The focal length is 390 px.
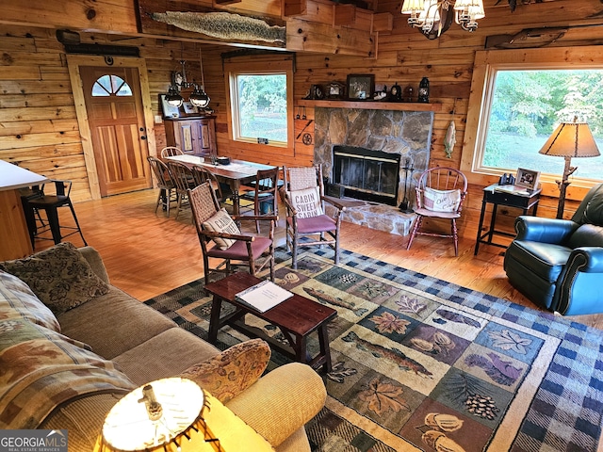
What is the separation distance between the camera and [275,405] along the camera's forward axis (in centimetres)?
133

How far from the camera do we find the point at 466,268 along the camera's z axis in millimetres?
3930

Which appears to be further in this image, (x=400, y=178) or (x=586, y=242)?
(x=400, y=178)

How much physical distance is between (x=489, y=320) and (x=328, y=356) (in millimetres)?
1438

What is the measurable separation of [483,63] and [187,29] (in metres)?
3.02

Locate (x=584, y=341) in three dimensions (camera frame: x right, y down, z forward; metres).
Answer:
(2.00, 0.81, 2.78)

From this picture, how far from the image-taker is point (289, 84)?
606 cm

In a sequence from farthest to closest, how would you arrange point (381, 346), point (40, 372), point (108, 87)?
point (108, 87), point (381, 346), point (40, 372)

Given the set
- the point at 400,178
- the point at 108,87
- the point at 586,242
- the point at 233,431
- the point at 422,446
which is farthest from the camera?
the point at 108,87

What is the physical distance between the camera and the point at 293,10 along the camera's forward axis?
3609mm

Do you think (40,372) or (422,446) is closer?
(40,372)

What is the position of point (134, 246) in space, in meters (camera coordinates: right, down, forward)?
(-1.89, 0.23, 4.45)

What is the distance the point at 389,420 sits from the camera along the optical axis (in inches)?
82.4

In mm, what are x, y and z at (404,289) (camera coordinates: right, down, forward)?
(913, 563, 3486)

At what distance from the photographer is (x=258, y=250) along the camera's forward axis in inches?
128

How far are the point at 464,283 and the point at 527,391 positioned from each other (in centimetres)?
138

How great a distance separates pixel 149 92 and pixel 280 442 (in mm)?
6565

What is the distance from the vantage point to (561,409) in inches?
85.7

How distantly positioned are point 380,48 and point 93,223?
431cm

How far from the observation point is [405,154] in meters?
4.91

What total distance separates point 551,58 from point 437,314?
2.73m

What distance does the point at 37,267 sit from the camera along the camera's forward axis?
221 cm

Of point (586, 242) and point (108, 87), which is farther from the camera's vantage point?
point (108, 87)
